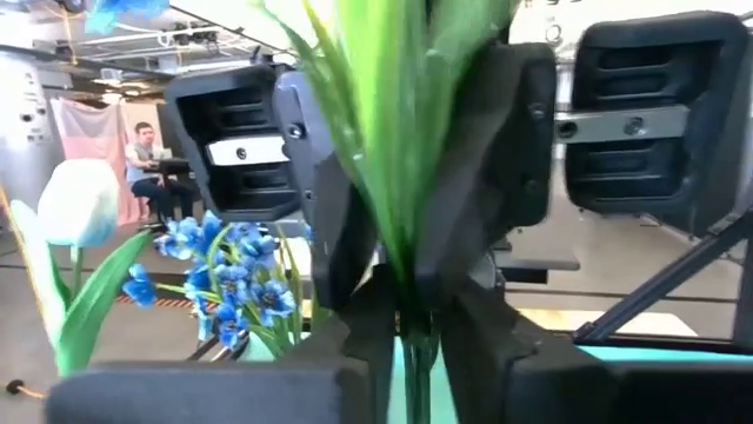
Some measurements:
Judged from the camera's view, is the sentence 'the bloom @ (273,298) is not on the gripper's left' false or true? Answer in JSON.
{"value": "false"}
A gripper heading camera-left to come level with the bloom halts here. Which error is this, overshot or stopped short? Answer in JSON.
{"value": "stopped short"}
